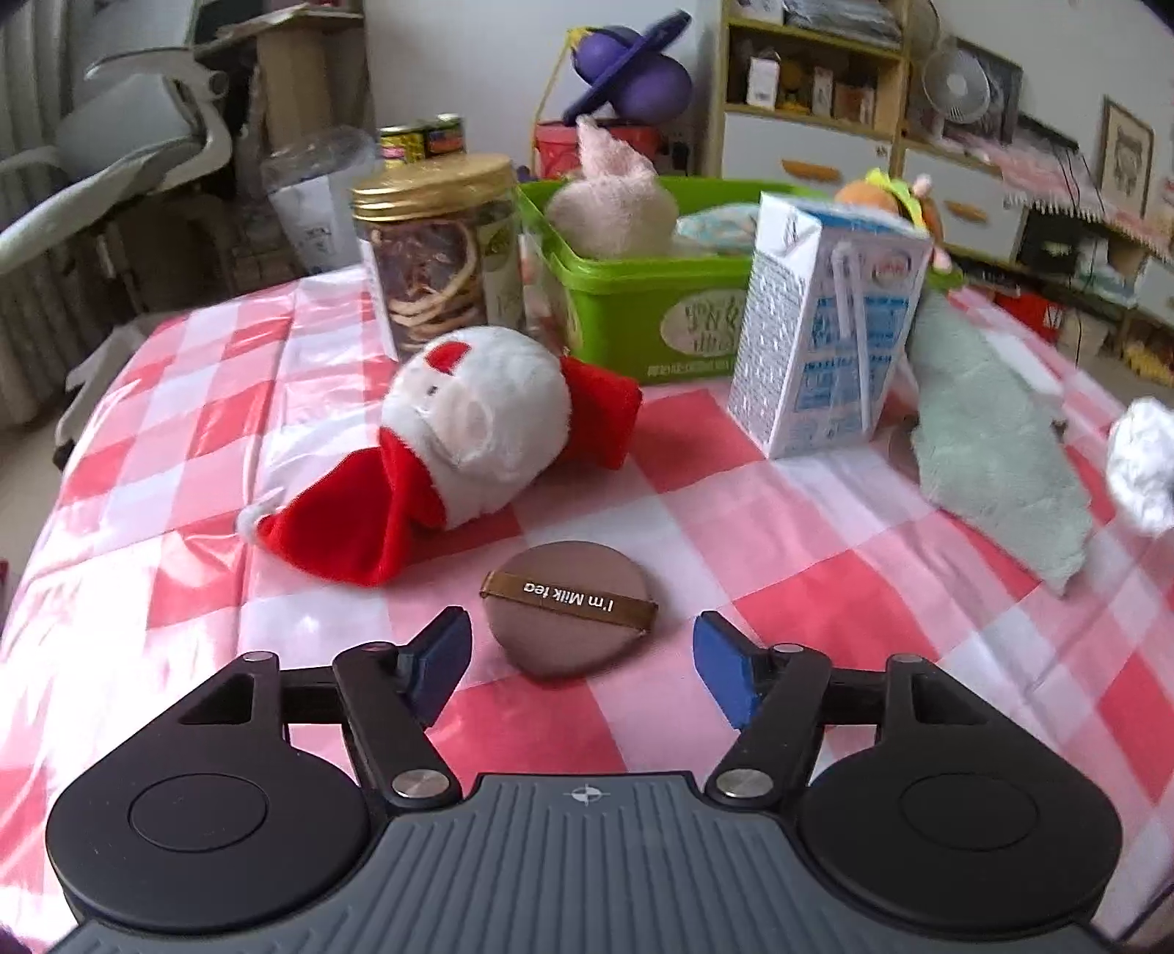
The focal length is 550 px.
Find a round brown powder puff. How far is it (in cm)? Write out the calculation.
Position in the image: (569, 624)
Edges: (495, 639), (648, 575)
Apparent size = √((648 - 495)² + (639 - 575)²) = 166 px
Physical size ≈ 5.3 cm
Distance from the camera = focal length · physical size / apparent size = 550 · 5.3 / 166 = 17.6 cm
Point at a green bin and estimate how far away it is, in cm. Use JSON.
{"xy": [639, 309], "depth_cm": 23.8}
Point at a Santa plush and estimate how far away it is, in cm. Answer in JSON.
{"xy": [470, 434], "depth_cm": 17.6}
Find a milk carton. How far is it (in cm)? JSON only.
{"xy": [822, 331], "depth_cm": 18.9}
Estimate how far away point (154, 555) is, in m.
0.193
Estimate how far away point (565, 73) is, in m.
0.917
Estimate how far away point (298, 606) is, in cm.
17.8
